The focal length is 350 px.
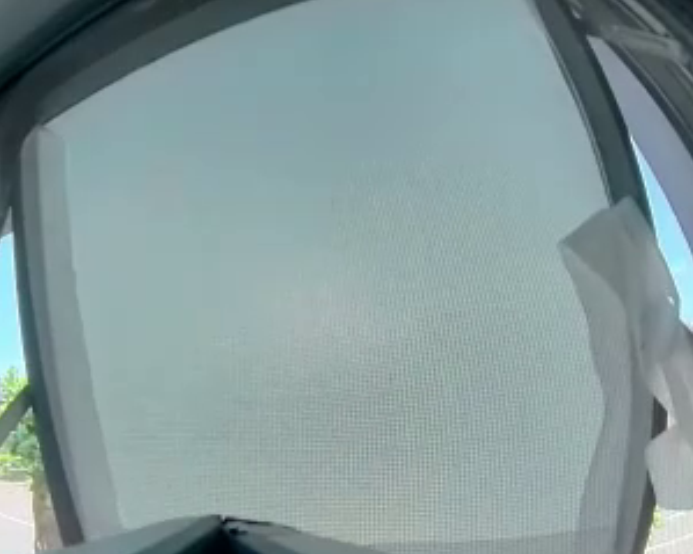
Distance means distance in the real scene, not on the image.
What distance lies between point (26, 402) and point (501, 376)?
0.630m

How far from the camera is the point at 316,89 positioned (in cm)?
42.4

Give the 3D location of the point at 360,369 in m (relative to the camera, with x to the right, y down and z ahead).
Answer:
(0.018, 0.099, 0.380)

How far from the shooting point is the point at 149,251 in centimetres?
41.0

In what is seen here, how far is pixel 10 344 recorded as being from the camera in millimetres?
356

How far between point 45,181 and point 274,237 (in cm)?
40.6

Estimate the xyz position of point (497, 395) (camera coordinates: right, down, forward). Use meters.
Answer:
(0.164, 0.118, 0.370)

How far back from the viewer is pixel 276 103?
0.425 m

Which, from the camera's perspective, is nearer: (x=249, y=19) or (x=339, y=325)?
(x=339, y=325)

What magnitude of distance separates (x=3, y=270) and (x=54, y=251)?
9.6cm

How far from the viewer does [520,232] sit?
0.389m

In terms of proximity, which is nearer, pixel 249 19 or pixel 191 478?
pixel 191 478

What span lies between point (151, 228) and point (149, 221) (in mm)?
11

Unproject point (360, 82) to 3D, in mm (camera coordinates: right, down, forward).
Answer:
(27, -234, 422)

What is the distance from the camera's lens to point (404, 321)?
0.384 meters

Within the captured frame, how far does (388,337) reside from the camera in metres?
0.384

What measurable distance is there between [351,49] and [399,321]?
33.5cm

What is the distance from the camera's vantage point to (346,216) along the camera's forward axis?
40.2 cm

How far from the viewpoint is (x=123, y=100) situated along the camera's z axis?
442mm

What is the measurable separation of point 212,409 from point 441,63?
0.501 metres
